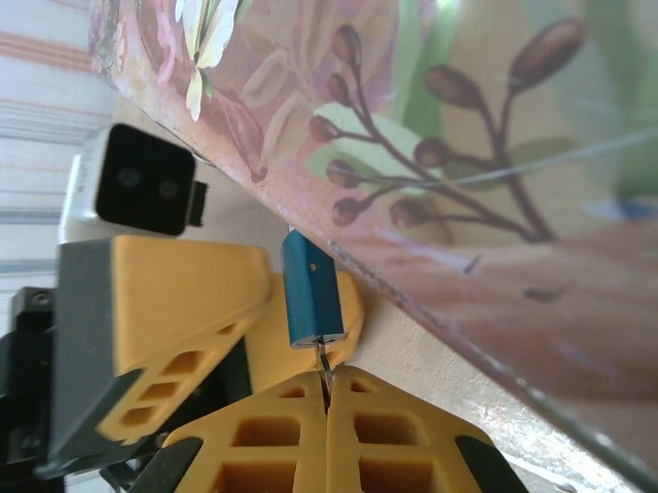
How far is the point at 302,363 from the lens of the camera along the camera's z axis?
0.138 metres

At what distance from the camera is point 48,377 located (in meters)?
0.121

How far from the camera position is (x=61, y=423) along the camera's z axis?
0.093 m

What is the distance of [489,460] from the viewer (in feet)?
0.189

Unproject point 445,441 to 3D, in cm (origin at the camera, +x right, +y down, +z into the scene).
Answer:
(1.8, 3.1, 6.3)

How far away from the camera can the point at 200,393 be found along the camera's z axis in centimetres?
15.7

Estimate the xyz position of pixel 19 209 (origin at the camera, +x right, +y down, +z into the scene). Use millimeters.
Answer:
(-425, -49, 541)

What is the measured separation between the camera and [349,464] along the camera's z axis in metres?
0.057

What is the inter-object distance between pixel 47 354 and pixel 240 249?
7.8 cm

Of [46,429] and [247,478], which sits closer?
[247,478]

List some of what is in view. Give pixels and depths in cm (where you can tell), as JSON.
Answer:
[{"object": "pink illustrated tin", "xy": [463, 154]}, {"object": "key", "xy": [325, 362]}, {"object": "padlock", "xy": [311, 290], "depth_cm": 8.1}]

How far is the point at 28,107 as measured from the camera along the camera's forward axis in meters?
0.539

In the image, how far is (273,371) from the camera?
146 mm

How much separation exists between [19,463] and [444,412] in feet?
0.391

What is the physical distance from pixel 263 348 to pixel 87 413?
0.225ft

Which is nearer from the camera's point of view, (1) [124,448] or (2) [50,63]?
(1) [124,448]
